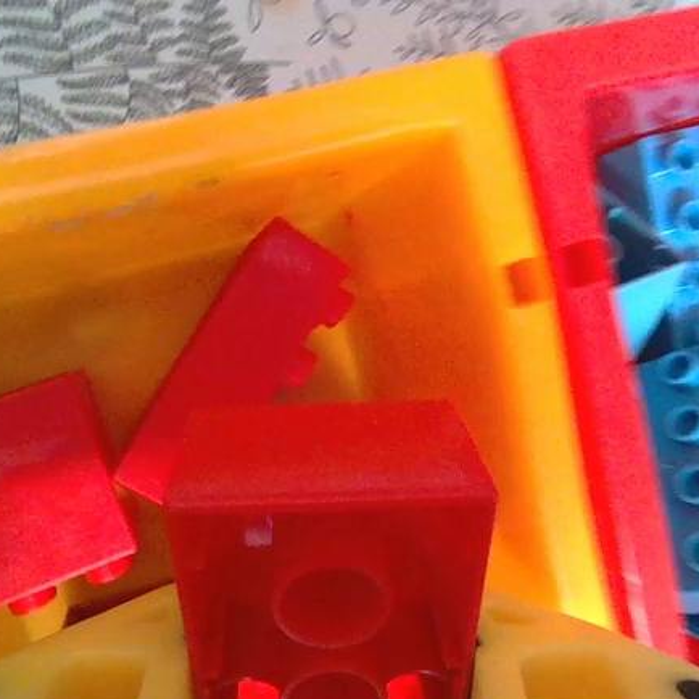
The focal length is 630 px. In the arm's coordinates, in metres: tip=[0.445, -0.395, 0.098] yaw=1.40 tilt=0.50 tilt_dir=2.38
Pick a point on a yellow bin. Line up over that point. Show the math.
Yellow bin: pixel (2, 245)
Going straight down, the gripper lands at: (329, 617)
Gap right in the picture ≈ -0.044 m
Gap up in the picture ≈ 0.054 m
Picture right, in the arm's axes = (cos(yaw), sin(yaw)) = (cos(1.40), sin(1.40)) = (0.170, 0.985)
Picture up, in the arm's axes = (-sin(yaw), cos(yaw)) = (-0.985, 0.170)
Move = gap right × picture right + gap up × picture up = -0.044 × (0.170, 0.985) + 0.054 × (-0.985, 0.170) = (-0.061, -0.034) m
Goal = tip + move = (0.445, -0.395) + (-0.061, -0.034) = (0.384, -0.429) m
Distance to move = √((-0.061)² + (-0.034)²) = 0.070 m
Lined up already (within 0.02 m)? 0.070 ≥ 0.02, so no
